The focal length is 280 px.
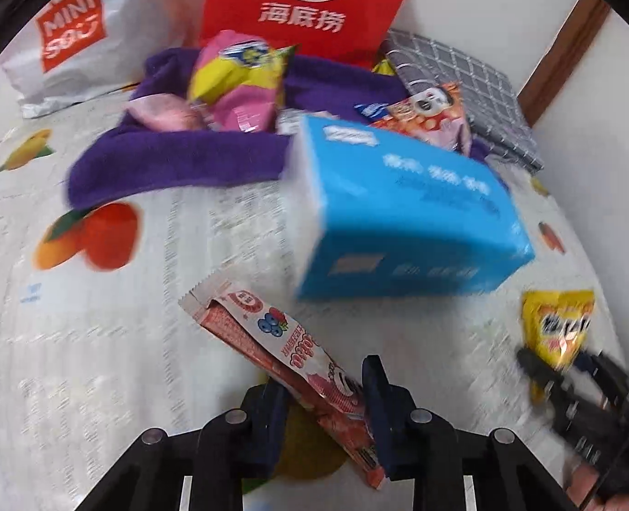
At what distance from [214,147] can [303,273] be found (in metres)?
0.097

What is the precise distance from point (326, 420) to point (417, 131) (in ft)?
0.773

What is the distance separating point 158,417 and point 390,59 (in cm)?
44.6

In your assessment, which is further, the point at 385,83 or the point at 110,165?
the point at 385,83

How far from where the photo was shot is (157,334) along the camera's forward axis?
0.379 feet

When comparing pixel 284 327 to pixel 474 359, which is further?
pixel 474 359

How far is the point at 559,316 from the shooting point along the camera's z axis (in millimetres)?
144

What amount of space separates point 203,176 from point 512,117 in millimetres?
559

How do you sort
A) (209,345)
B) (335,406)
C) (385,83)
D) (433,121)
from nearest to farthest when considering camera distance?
(335,406) < (209,345) < (433,121) < (385,83)

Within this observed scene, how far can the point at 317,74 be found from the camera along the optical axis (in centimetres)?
29.6

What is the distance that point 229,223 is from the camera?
16.1 cm

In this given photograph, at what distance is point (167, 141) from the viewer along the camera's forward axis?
0.467ft

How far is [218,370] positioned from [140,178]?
5.02 inches

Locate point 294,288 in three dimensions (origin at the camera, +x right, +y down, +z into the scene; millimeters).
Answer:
(-11, 17, 147)

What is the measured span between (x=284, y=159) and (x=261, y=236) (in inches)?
2.08

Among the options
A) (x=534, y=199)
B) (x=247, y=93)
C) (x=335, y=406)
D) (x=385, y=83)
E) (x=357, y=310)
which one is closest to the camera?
(x=335, y=406)

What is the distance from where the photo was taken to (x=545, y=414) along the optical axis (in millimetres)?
136

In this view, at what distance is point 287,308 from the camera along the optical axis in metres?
0.140

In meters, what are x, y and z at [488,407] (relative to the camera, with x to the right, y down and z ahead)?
(0.109, 0.092, 0.132)

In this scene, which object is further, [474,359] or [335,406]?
[474,359]

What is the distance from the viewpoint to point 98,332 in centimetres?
10.6

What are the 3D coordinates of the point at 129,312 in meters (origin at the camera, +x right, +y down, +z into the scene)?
(-0.093, 0.025, 0.117)

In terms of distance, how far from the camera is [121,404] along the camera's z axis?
91mm
